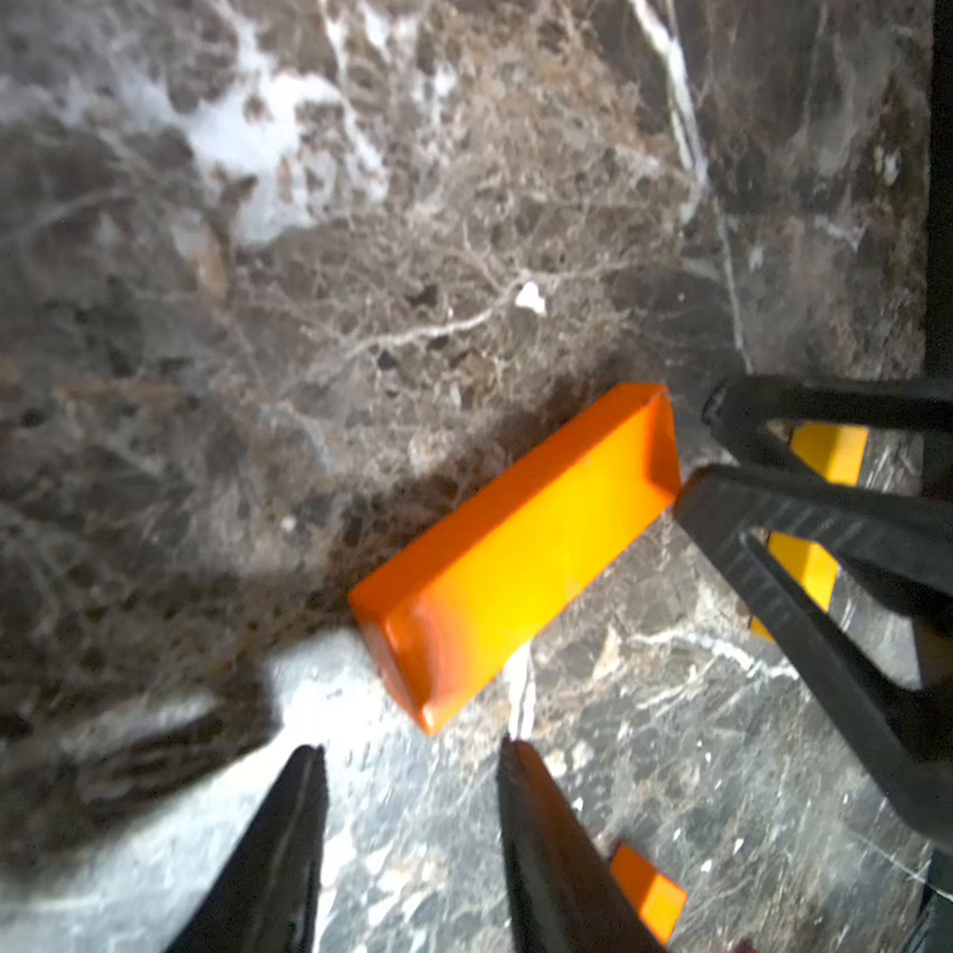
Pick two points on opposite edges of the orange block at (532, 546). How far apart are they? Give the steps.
True size ≈ 3.2 cm
Edges: (479, 492), (578, 594)
Apparent size = √((578 - 479)² + (594 - 492)²) = 142 px
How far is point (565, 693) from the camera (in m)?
0.151
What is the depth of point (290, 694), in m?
0.102
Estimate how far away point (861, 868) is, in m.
0.375
